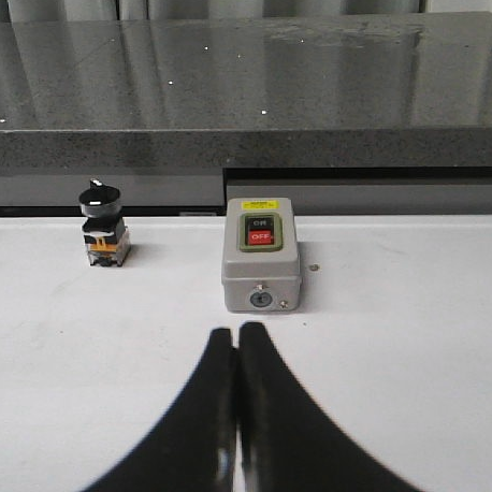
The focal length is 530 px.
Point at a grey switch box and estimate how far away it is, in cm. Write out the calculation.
Location: (261, 260)
Edge pixels: (223, 255), (299, 255)
Span in pixels = 299 - 223 = 76 px
Actual span ≈ 5.5 cm
Distance from the camera = focal length * actual span / span in pixels = 530 * 5.5 / 76 = 38.4 cm
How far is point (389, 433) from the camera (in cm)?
31.1
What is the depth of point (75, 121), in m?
0.52
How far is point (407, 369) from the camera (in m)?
0.35
